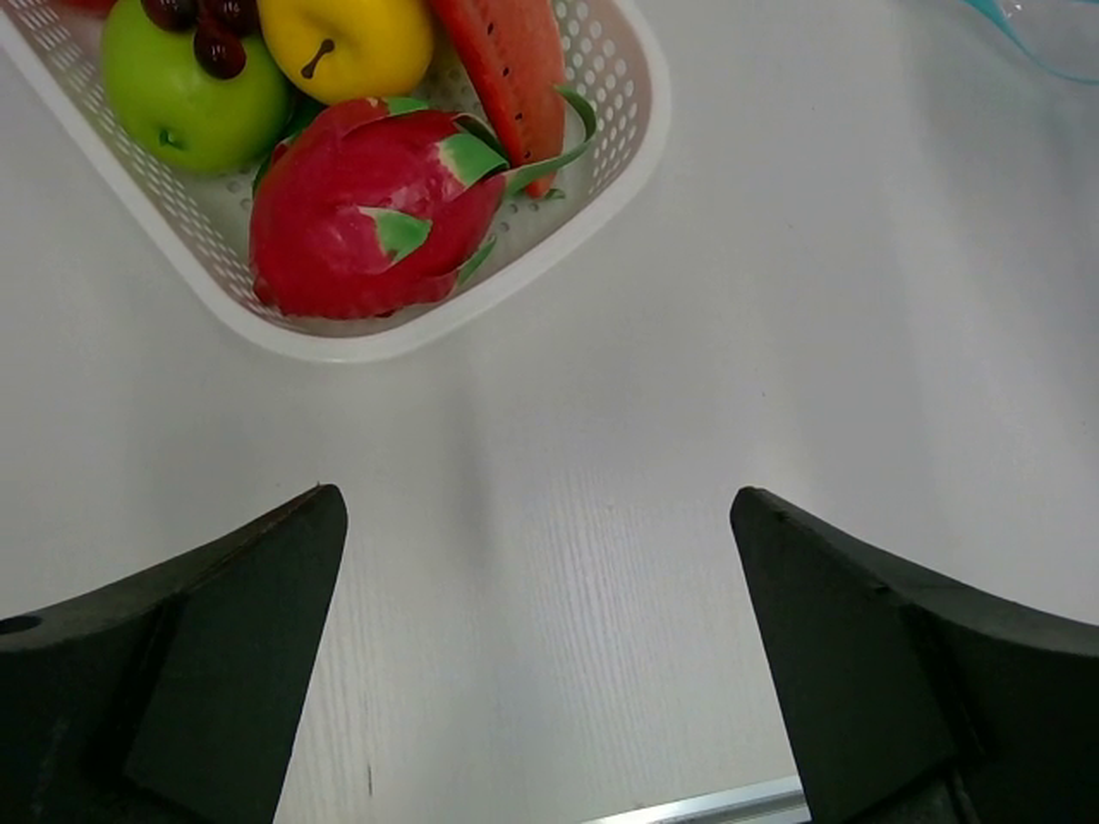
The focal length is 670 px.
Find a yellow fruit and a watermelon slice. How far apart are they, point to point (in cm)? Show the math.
Yellow fruit: at (340, 50), depth ≈ 28.7 cm
Watermelon slice: at (505, 38), depth ≈ 30.3 cm
Difference in the image plane ≈ 7.2 cm
Depth difference = 30.3 − 28.7 = 1.6 cm
Straight-line distance = √(difference in the image plane² + depth difference²) = √(7.2² + 1.6²) = 7.4 cm
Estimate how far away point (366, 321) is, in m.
0.317
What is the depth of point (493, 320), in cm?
37.4
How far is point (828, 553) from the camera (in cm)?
10.3
